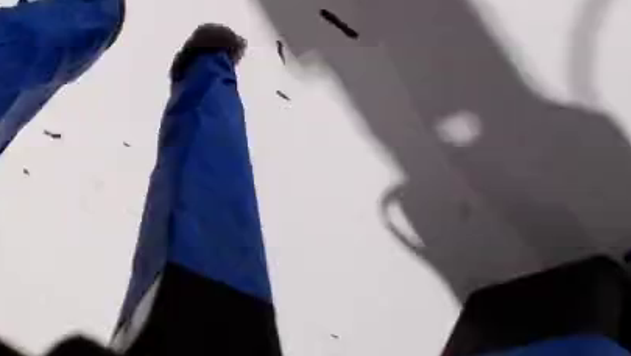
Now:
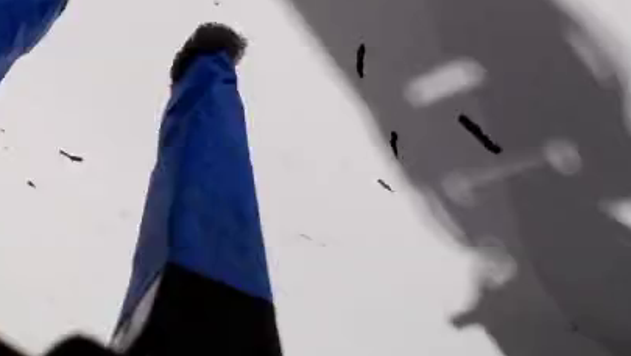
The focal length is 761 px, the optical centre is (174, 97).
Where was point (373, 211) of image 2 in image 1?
[290, 127]
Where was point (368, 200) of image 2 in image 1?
[285, 115]
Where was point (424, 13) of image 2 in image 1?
out of view
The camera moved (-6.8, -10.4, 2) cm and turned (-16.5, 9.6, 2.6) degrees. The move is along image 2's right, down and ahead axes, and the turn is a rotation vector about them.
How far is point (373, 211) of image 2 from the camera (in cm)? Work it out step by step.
Same point in image 1: (290, 127)
Lens distortion: small
With the camera's turn undone = (290, 127) rotated by (16.5, -9.6, -2.6) degrees = (159, -98)
Shift in y = -98 − 211 = -309 px
Pixels from centre = -98 − 97 = -195 px
Depth = (focal length × move down − pixels from centre × move ahead) / shift = (761 × (-10.4) − (-195) × 2) / (-309) = (-7914.4 − (-390)) / (-309) = -7524.4 / (-309) = 24.4 cm
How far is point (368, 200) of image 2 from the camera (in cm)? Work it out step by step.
Same point in image 1: (285, 115)
Lens distortion: small
With the camera's turn undone = (285, 115) rotated by (16.5, -9.6, -2.6) degrees = (153, -111)
Shift in y = -111 − 200 = -311 px
Pixels from centre = -111 − 97 = -208 px
Depth = (focal length × move down − pixels from centre × move ahead) / shift = (761 × (-10.4) − (-208) × 2) / (-311) = (-7914.4 − (-416)) / (-311) = -7498.4 / (-311) = 24.1 cm
